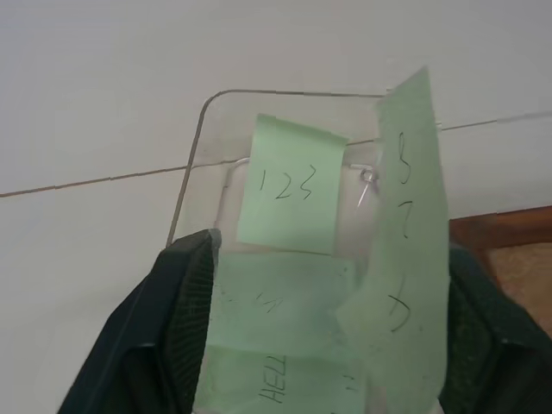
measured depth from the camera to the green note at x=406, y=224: 8.0 centimeters
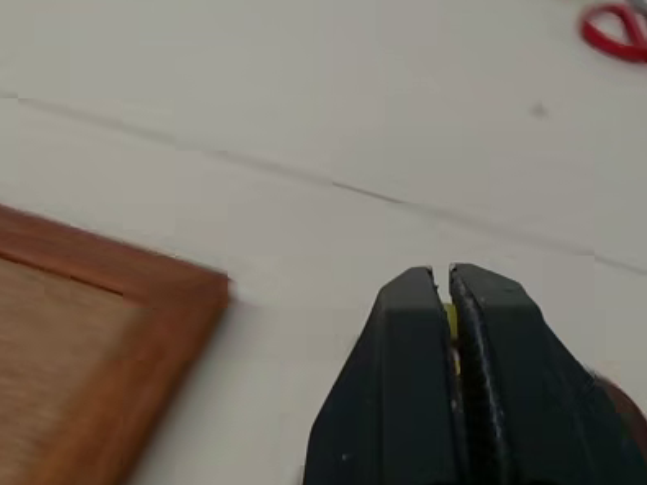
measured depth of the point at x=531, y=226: 25.5 centimeters
